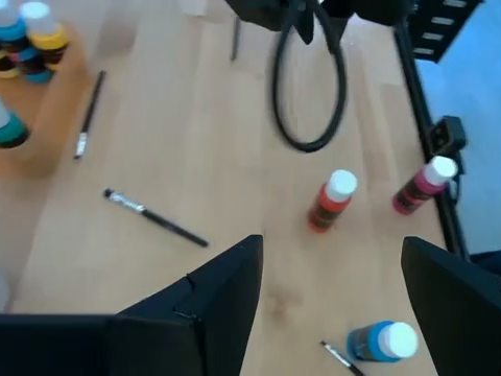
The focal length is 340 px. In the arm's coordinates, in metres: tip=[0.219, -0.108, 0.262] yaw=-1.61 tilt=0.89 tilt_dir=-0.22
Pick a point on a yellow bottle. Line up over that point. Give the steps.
Yellow bottle: pixel (48, 37)
Where the gripper would land: (254, 341)
Offset right in the picture ~ -0.255 m
Offset up in the picture ~ 0.292 m
Picture right, in the arm's axes = (cos(yaw), sin(yaw)) = (cos(-1.61), sin(-1.61)) = (-0.039, -0.999)
Picture up, in the arm's axes = (-sin(yaw), cos(yaw)) = (0.999, -0.039)
Move = offset right * picture right + offset up * picture up = -0.255 * (-0.039, -0.999) + 0.292 * (0.999, -0.039) = (0.302, 0.243) m
New position = tip + move = (0.219, -0.108) + (0.302, 0.243) = (0.521, 0.135) m
Length of the move = sqrt(0.302**2 + 0.243**2) = 0.388 m
Already lined up (within 0.02 m)? 0.388 >= 0.02, so no
